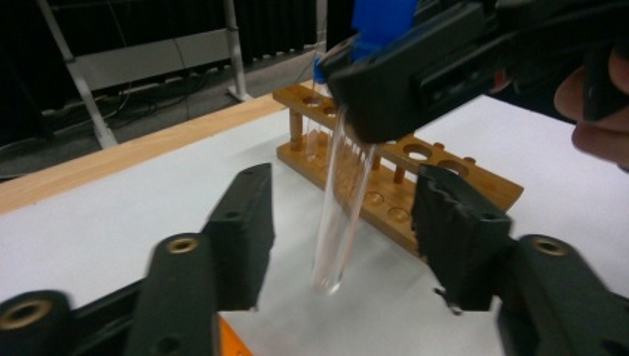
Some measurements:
[request] I need to know: is the surface at x=153, y=117 nearer the camera than the surface at x=539, y=55 is? Return JSON.
[reply] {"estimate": false}
[request] Which object lies further away from the lens, the surface at x=284, y=298 or the surface at x=359, y=140? Return JSON.
[reply] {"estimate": "surface at x=284, y=298"}
[request] Report the depth value at the surface at x=261, y=338. [inches] No need to be exact. Return JSON.
[reply] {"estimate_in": 9}
[request] Estimate the camera's range to the surface at x=571, y=241. [inches] No need to be exact. Return JSON.
[reply] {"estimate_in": 11}
[request] how far apart the surface at x=539, y=55 and the surface at x=359, y=140
[inches] No need to be exact. Return JSON.
[reply] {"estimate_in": 2}
[request] In three-dimensional space, how far apart are the surface at x=221, y=257 and the surface at x=153, y=117, in inches? No need to be exact. Return JSON.
[reply] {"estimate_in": 76}
